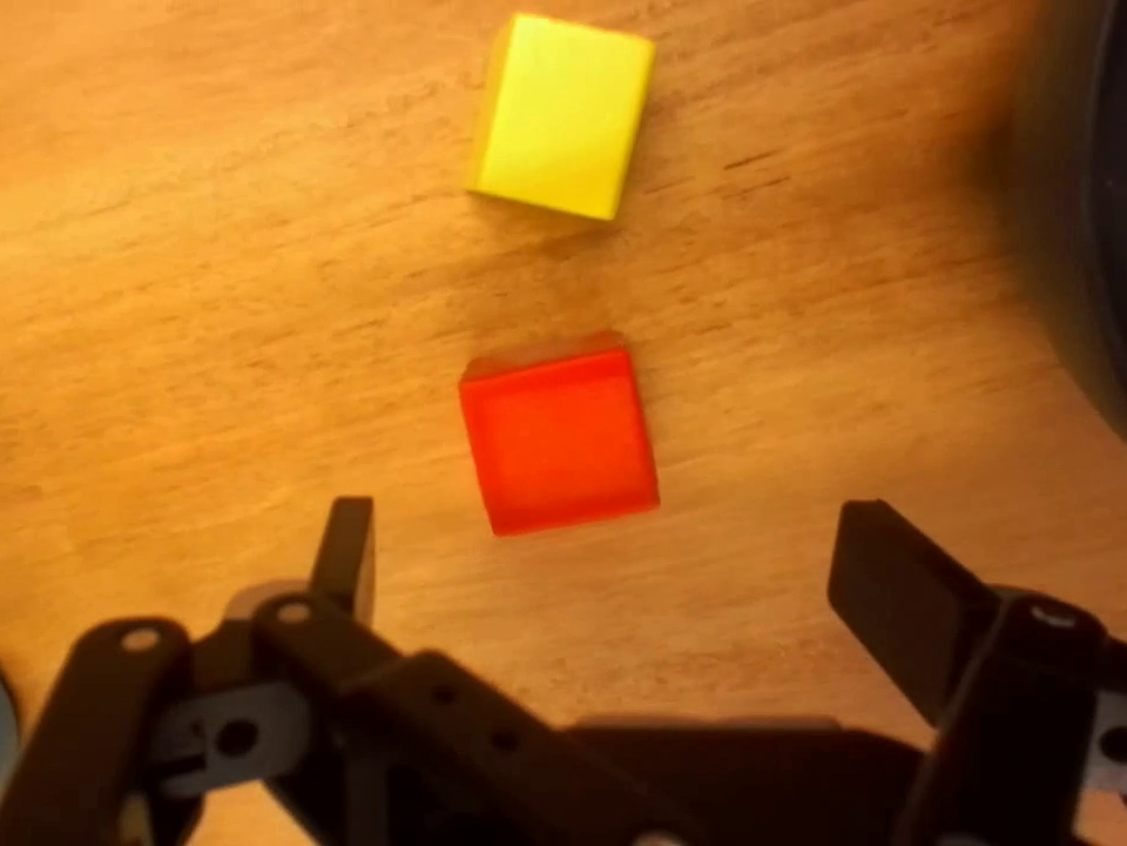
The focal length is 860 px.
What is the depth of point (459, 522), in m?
0.220
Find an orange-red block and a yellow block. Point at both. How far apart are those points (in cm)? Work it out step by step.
Orange-red block: at (553, 413), depth ≈ 18.1 cm
Yellow block: at (568, 72), depth ≈ 16.6 cm
Offset across the image ≈ 6.5 cm
Depth offset = 18.1 − 16.6 = 1.5 cm
Distance = √(offset across the image² + depth offset²) = √(6.5² + 1.5²) = 6.7 cm
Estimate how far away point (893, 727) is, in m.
0.221
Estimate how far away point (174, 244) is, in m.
0.211
